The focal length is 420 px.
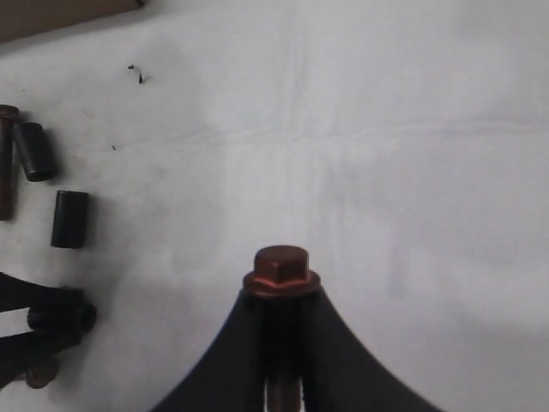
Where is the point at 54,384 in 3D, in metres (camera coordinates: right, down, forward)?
(-0.136, 0.120, 0.258)

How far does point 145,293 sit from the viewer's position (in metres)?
0.252

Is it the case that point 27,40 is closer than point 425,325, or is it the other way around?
point 425,325

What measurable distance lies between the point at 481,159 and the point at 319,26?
116mm

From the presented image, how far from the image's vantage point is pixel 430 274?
0.722ft

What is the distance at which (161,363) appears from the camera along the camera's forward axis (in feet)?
0.806

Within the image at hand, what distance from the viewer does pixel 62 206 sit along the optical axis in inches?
9.89

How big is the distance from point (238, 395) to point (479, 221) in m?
0.185

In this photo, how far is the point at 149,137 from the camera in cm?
26.1

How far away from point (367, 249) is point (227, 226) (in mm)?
80

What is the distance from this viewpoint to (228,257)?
9.58 inches

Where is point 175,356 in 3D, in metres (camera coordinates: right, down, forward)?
(-0.059, 0.097, 0.244)

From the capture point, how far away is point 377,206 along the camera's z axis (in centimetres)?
22.9

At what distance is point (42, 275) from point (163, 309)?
0.085 meters

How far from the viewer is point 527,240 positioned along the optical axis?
0.212m

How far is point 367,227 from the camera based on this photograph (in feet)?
0.751

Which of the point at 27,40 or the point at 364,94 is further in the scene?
the point at 27,40

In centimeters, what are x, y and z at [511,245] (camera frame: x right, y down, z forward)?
(11.7, 2.9, 21.3)

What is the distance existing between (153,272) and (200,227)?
0.040 m

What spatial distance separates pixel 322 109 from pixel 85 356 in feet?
0.670
